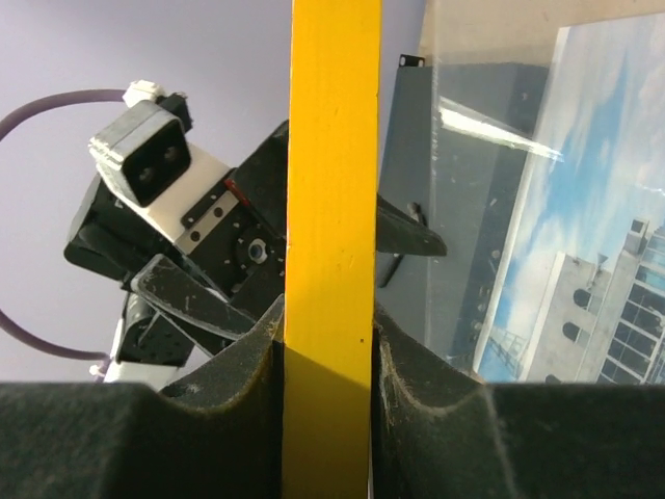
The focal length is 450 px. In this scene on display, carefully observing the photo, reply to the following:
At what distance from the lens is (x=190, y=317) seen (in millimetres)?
228

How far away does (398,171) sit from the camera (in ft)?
2.292

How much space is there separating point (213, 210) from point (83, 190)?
21.65 inches

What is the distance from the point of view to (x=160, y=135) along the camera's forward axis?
0.750 ft

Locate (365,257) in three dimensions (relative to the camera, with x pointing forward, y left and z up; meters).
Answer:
(0.102, -0.007, -0.002)

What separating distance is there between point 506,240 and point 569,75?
0.181 meters

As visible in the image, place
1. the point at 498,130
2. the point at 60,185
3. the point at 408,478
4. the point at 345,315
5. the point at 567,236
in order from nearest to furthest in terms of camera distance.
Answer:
the point at 408,478, the point at 345,315, the point at 567,236, the point at 498,130, the point at 60,185

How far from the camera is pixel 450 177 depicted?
1.852 feet

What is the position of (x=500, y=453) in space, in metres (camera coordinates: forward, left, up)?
(0.033, -0.012, -0.015)

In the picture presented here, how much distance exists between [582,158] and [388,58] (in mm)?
446

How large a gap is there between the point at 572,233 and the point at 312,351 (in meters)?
0.408

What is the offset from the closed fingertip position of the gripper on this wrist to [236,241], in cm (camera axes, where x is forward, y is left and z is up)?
(12.7, 5.7, 2.2)

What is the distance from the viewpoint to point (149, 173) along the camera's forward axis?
240 mm

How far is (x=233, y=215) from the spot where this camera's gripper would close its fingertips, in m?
0.144

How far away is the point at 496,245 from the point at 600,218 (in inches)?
5.15

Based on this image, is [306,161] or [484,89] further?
[484,89]

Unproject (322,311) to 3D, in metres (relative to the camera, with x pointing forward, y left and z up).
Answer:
(0.101, 0.002, -0.014)

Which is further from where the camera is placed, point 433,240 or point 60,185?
point 60,185

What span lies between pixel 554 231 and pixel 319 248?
417 mm

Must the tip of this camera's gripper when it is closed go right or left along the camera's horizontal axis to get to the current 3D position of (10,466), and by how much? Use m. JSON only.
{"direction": "left", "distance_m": 0.020}

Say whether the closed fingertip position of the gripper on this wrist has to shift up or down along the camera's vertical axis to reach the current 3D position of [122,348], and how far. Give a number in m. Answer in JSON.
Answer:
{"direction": "down", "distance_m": 0.062}

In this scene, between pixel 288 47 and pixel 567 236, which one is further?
pixel 288 47

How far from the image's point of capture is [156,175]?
0.244 meters

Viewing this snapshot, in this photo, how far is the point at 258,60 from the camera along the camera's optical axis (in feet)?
2.362

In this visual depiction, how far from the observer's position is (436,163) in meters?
0.594

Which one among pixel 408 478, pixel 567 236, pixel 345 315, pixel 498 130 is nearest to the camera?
pixel 408 478

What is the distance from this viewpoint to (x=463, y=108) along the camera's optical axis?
0.538 meters
